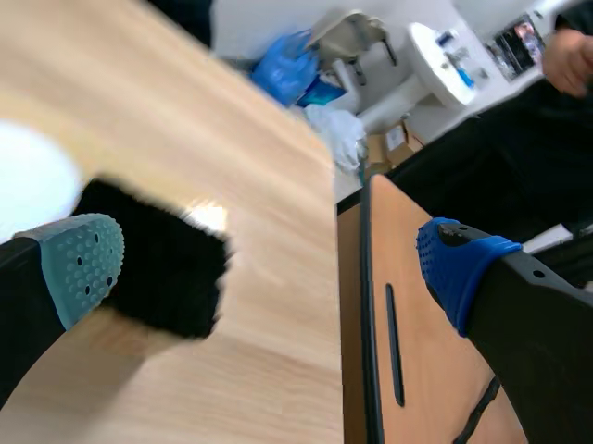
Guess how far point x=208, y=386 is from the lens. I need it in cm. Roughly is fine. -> around 32 cm
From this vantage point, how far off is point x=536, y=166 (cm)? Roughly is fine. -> around 89 cm
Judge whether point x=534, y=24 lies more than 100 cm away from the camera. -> yes
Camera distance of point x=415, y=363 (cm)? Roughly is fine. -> around 55 cm
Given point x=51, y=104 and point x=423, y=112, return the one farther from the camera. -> point x=423, y=112
